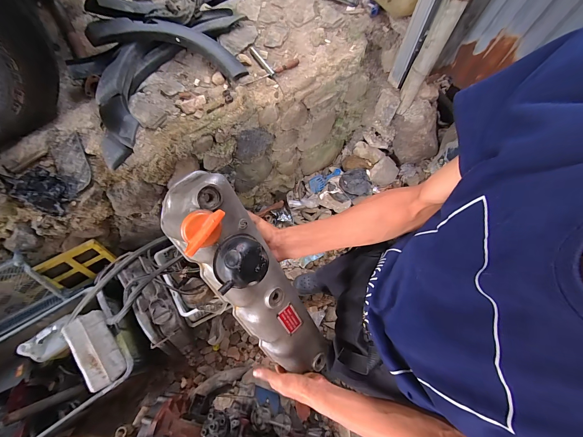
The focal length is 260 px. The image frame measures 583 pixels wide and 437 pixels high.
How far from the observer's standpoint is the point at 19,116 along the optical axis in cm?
90.4

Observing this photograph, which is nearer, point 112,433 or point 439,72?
point 112,433

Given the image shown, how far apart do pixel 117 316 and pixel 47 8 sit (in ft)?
5.00

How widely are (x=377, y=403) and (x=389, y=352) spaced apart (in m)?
0.11

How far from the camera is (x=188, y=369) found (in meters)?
1.31

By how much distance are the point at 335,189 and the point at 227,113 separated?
0.83 metres

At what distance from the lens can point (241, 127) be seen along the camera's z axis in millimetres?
1152

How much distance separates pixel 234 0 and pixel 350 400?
64.06 inches

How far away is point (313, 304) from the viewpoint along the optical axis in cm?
145.0

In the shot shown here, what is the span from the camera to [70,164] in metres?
0.95

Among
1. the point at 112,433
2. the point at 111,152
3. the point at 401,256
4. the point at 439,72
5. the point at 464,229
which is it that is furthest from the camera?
the point at 439,72

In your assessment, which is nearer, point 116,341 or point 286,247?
point 286,247

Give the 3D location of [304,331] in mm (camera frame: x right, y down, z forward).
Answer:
(27, 228, 529)

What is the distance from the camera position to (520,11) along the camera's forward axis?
0.98m

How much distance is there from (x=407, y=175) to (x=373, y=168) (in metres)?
0.21

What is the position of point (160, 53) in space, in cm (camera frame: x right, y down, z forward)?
(-56.6, -71.4, 112.9)

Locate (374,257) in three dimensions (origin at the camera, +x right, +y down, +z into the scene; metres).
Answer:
(0.169, 0.081, 0.533)

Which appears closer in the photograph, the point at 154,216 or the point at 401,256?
the point at 401,256

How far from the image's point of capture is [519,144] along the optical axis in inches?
8.54

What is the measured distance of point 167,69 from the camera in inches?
45.33

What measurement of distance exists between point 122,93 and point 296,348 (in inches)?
40.95

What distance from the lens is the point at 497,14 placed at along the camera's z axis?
1045mm

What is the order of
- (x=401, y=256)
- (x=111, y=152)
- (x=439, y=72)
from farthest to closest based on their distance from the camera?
(x=439, y=72) > (x=111, y=152) > (x=401, y=256)
